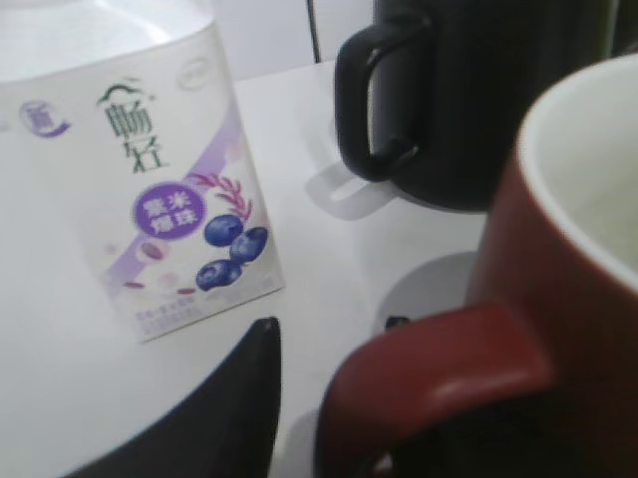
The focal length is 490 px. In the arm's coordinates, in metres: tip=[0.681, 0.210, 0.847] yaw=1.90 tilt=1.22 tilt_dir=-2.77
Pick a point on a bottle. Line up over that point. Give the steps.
Bottle: at (121, 114)
Spot straight below the gripper: (340, 417)
Error right in the image ≈ -0.044 m
Error up in the image ≈ 0.038 m
Image right, in the arm's axes = (cos(yaw), sin(yaw)) = (cos(1.90), sin(1.90)) = (-0.323, 0.946)
Image up, in the arm's axes = (-sin(yaw), cos(yaw)) = (-0.946, -0.323)
Move = error right · image right + error up · image up = -0.044 · (-0.323, 0.946) + 0.038 · (-0.946, -0.323) = (-0.022, -0.054) m
Target = tip + move = (0.681, 0.210) + (-0.022, -0.054) = (0.659, 0.156) m
Length of the move = √((-0.022)² + (-0.054)²) = 0.058 m
Lined up to begin with (within 0.02 m)? 0.058 ≥ 0.02, so no
